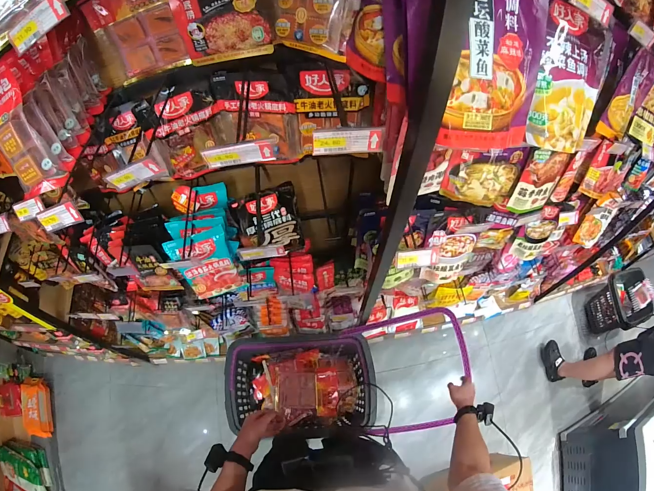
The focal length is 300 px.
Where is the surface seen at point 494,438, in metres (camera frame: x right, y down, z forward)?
(0.868, 1.000, 1.148)

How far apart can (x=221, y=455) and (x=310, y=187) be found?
0.80 m

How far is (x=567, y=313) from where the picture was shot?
1478mm

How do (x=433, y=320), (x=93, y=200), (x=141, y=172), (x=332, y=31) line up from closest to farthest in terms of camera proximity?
(x=141, y=172) → (x=332, y=31) → (x=93, y=200) → (x=433, y=320)

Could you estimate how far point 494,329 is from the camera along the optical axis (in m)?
1.59

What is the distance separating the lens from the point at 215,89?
54.8 cm

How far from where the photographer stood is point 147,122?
0.53 metres

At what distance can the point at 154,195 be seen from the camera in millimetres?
818

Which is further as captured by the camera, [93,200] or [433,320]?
[433,320]

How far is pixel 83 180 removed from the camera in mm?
634

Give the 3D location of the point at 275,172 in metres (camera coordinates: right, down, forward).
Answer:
(-0.154, -0.217, 0.877)

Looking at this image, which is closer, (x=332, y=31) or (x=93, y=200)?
(x=332, y=31)

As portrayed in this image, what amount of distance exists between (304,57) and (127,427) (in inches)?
81.10

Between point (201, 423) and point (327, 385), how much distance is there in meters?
0.83

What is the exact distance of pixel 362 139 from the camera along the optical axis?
0.40m

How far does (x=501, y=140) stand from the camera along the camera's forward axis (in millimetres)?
361

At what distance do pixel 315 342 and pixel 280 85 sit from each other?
0.94 metres

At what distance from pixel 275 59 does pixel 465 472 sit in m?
0.88

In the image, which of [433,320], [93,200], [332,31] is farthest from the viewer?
[433,320]

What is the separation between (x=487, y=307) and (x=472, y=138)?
1431 millimetres

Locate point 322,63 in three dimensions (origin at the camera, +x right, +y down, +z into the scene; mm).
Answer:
(-8, -361, 525)

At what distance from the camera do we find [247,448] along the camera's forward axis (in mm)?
523
